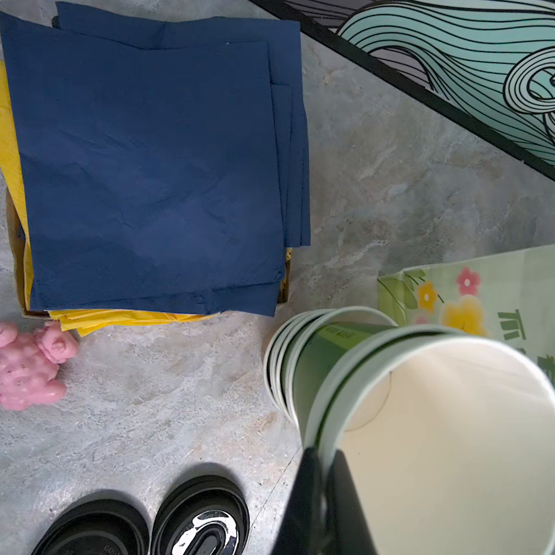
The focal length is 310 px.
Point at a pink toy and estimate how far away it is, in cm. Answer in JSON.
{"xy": [14, 359], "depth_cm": 24.0}
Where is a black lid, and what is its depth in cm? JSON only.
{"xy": [103, 527], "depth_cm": 26.8}
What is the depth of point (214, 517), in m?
0.29
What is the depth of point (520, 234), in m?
0.49
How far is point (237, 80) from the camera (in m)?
0.28
